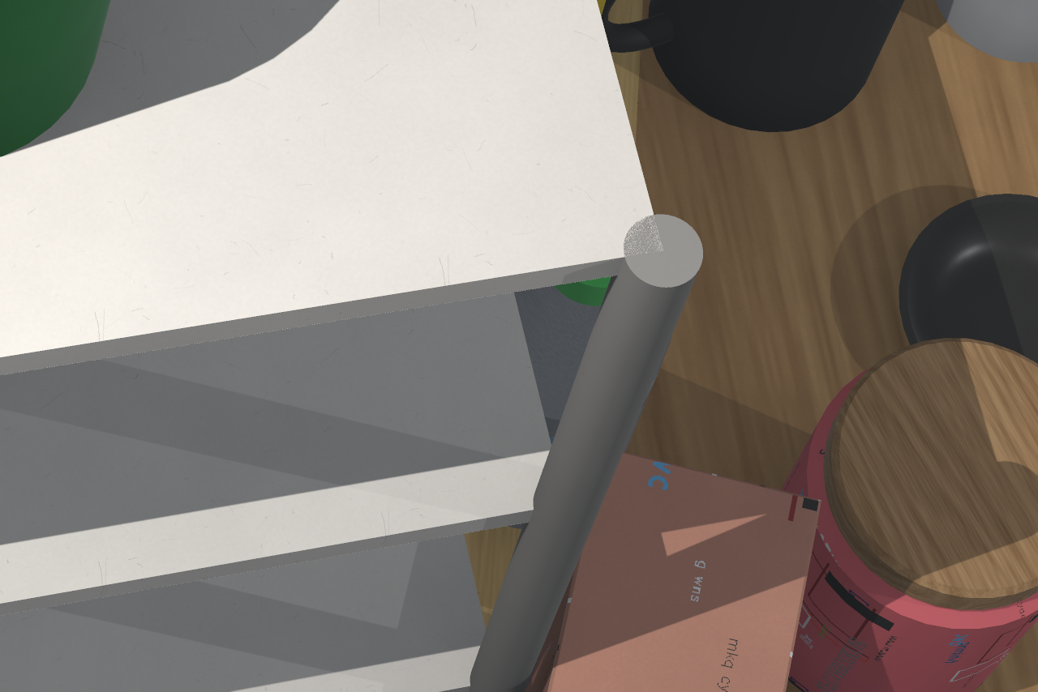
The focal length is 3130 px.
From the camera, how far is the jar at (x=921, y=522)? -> Looks like 35.7 inches.
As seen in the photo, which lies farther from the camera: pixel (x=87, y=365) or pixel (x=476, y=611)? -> It would be pixel (x=476, y=611).
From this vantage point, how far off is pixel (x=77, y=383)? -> Looks like 28.2 inches.
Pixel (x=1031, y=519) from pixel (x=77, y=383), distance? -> roughly 12.6 inches
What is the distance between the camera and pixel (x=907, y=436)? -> Roughly 36.1 inches.
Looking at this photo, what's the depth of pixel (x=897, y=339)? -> 42.0 inches from the camera.
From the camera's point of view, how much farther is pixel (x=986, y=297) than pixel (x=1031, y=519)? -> It's 6.4 inches farther away.
